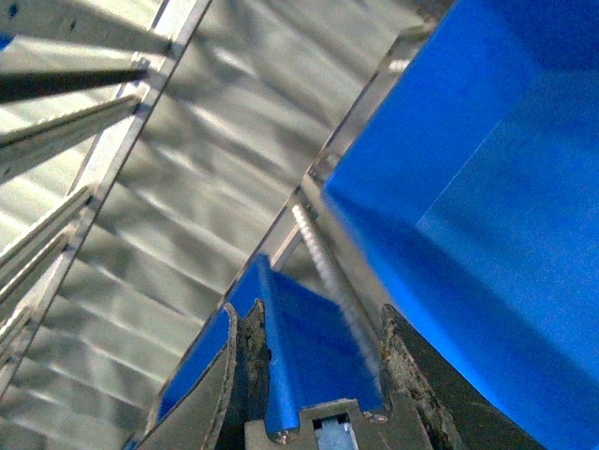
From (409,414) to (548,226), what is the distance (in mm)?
401

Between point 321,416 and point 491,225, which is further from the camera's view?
point 491,225

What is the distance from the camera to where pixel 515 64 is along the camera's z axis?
0.470m

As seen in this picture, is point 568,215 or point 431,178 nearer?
point 568,215

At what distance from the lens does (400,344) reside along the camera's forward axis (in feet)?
0.265

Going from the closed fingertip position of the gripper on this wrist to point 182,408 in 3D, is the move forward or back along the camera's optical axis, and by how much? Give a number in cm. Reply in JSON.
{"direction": "back", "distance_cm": 3.6}

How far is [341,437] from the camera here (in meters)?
0.066

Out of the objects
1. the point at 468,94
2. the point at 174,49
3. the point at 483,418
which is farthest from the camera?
the point at 174,49

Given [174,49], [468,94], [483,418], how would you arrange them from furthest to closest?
[174,49] > [468,94] > [483,418]

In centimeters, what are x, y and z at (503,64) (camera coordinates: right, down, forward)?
(25.8, -21.0, 46.8)

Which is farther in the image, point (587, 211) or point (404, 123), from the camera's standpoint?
point (404, 123)

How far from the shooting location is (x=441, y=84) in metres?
0.475

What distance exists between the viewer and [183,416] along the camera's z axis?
0.208 feet

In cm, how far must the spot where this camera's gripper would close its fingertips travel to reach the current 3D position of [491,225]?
41.3

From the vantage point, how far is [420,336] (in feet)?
0.275

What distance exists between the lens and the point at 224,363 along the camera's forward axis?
7.5 centimetres

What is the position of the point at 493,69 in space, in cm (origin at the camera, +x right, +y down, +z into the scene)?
(24.8, -20.4, 47.1)

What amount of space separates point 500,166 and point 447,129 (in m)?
0.084

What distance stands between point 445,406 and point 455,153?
1.684ft

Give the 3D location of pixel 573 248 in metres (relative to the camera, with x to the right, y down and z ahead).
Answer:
(0.263, 0.018, 0.355)

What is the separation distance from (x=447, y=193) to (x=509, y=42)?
0.200 metres

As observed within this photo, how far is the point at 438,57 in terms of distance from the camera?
45.8cm

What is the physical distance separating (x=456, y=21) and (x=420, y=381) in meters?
0.487

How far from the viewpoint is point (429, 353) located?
0.254ft

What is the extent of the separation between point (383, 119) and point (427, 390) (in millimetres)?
466

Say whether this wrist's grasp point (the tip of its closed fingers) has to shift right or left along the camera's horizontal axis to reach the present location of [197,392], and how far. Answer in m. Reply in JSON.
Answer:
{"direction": "left", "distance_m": 0.027}

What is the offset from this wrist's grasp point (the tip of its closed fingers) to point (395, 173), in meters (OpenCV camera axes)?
(0.127, -0.102, 0.424)
